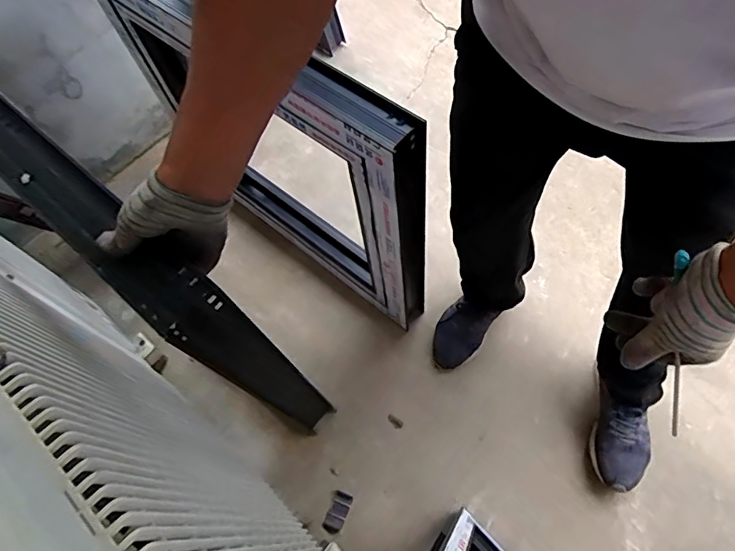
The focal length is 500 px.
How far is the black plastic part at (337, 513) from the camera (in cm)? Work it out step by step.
Endpoints: (344, 492), (329, 535)
True size ~ 8.9 cm
Size in the image = sqrt((344 - 329)**2 + (535 - 492)**2) = 46 px
Depth = focal length * true size / size in the image = 500 * 8.9 / 46 = 96.7 cm
